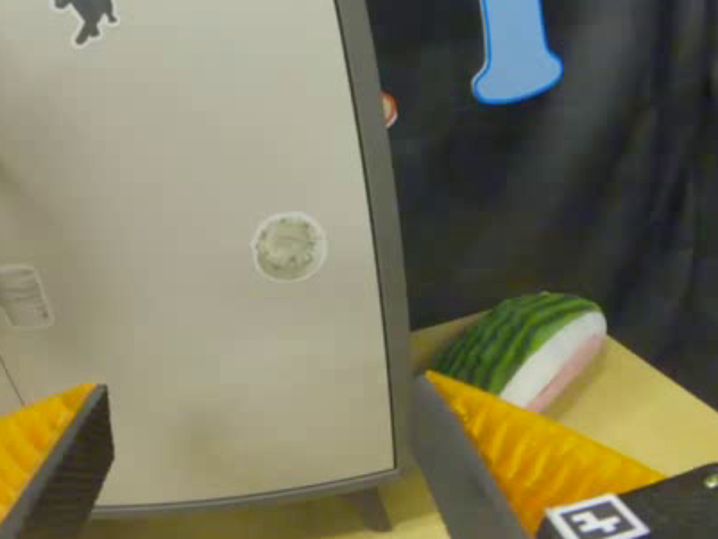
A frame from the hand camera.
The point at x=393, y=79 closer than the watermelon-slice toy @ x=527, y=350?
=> no
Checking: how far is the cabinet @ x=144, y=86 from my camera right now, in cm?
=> I'd estimate 27.3 centimeters.
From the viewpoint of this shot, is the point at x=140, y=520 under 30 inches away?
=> yes
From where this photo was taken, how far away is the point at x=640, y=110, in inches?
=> Roughly 30.5 inches.
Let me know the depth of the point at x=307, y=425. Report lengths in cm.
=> Roughly 40.9 centimeters.
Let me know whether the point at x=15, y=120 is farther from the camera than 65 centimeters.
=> no
